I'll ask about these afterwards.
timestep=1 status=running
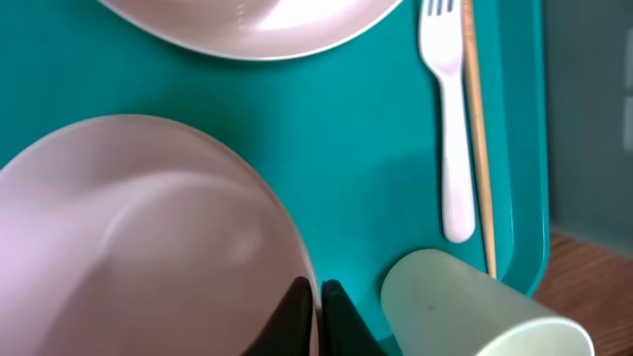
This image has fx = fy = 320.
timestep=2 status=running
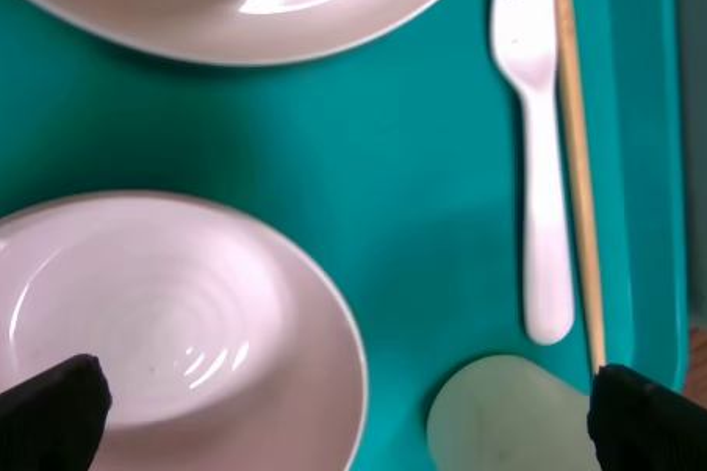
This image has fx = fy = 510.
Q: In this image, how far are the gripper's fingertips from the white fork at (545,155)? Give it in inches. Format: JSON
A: {"result_in": 5.1}
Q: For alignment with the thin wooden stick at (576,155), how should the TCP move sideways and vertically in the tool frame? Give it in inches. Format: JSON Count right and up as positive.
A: {"right_in": 3.5, "up_in": 0.1}
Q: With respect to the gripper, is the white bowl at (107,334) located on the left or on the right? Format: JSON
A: {"result": "left"}
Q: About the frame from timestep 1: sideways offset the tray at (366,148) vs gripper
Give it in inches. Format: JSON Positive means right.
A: {"right_in": 1.1}
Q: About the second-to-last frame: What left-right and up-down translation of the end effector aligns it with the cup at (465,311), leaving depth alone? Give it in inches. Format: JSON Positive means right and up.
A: {"right_in": 2.7, "up_in": -1.8}
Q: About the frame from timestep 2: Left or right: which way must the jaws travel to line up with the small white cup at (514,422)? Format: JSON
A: {"result": "right"}
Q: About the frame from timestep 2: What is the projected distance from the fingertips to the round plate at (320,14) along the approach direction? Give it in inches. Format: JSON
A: {"result_in": 3.6}
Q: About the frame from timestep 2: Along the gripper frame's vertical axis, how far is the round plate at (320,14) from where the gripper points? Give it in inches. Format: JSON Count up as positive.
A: {"up_in": 2.2}
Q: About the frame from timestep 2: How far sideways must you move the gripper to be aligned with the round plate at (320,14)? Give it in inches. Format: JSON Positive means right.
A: {"right_in": -0.3}
